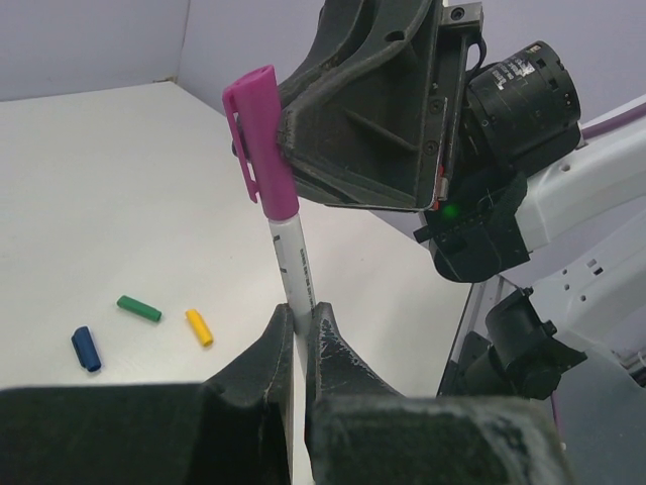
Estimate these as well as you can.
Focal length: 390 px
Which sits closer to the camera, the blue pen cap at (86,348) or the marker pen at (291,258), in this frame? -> It's the marker pen.
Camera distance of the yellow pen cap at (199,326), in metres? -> It's 0.395 m away.
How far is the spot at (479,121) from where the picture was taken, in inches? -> Approximately 8.9 in.
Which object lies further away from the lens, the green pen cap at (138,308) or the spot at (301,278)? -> I think the green pen cap at (138,308).
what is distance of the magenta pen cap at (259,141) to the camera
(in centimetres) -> Depth: 10.7 cm.
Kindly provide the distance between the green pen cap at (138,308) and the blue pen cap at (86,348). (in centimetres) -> Roughly 6.0 cm.
